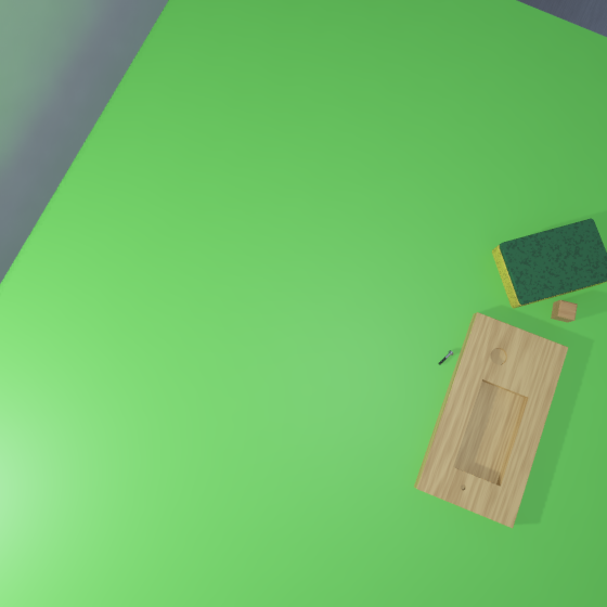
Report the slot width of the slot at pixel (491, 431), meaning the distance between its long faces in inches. 1.9
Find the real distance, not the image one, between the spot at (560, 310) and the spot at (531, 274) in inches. 1.9
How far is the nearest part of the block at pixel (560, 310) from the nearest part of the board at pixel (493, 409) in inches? 1.0
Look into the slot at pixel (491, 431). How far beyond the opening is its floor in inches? 0.4
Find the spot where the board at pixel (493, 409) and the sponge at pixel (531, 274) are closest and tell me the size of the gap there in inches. 0.8
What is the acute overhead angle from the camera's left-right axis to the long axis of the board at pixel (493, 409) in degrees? 68
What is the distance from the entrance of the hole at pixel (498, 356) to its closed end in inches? 0.2
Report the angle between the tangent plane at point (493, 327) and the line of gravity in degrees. 90
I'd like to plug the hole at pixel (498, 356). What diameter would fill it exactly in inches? 0.7
